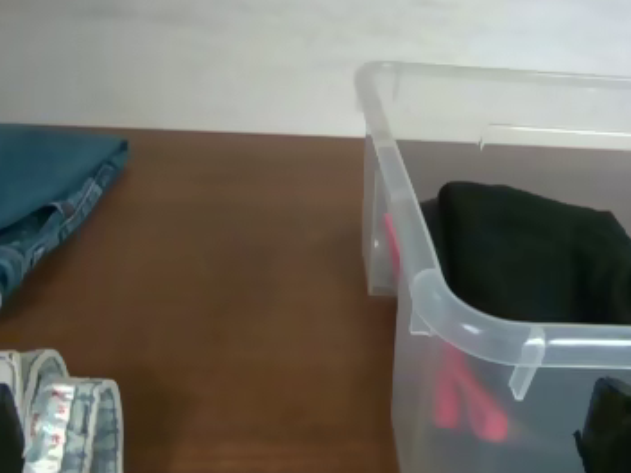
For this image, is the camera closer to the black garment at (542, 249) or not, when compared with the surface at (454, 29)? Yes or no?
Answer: yes
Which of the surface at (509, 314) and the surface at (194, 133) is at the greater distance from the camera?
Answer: the surface at (194, 133)
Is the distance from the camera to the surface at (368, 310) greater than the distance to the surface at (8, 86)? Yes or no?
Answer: no
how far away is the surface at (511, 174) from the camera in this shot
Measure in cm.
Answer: roughly 42.2 centimeters
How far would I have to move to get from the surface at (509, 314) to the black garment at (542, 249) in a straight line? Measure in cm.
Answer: roughly 6.7 centimeters
